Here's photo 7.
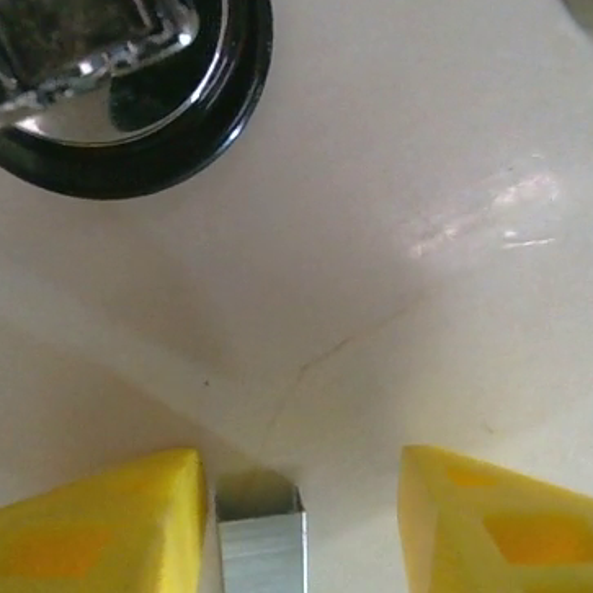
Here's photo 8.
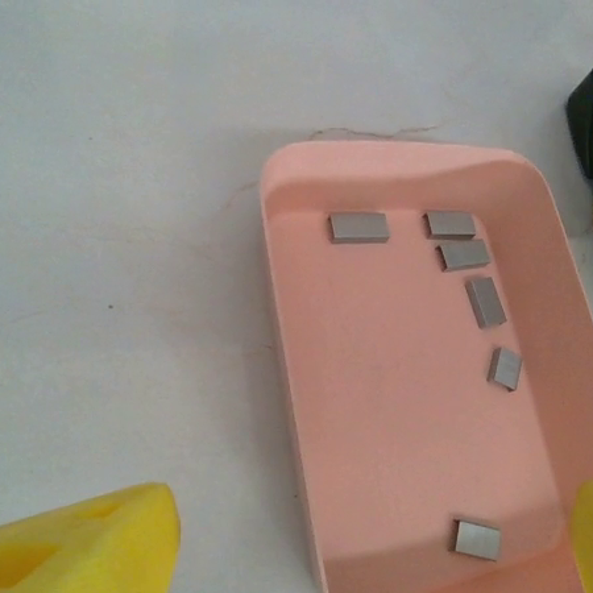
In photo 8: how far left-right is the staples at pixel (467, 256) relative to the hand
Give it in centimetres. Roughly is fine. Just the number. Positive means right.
5
